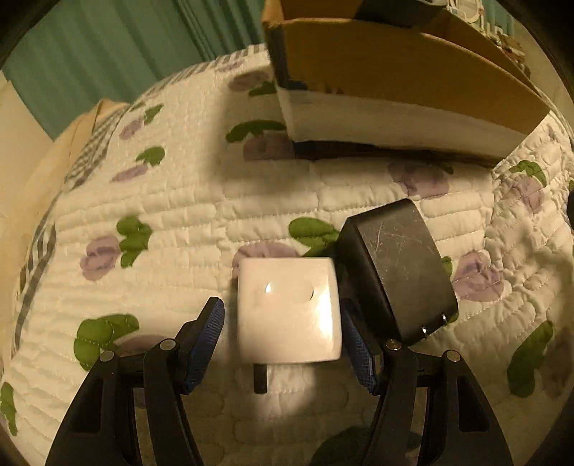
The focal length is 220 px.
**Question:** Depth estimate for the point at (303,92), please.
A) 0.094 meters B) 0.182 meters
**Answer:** A) 0.094 meters

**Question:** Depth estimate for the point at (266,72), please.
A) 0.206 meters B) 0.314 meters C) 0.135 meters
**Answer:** A) 0.206 meters

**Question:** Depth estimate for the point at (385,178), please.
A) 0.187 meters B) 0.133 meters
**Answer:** B) 0.133 meters

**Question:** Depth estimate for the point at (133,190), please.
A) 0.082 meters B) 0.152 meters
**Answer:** B) 0.152 meters

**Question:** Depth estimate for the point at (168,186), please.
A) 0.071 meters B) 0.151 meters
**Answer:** B) 0.151 meters

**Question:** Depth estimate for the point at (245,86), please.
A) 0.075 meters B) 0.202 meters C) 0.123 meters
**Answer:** B) 0.202 meters

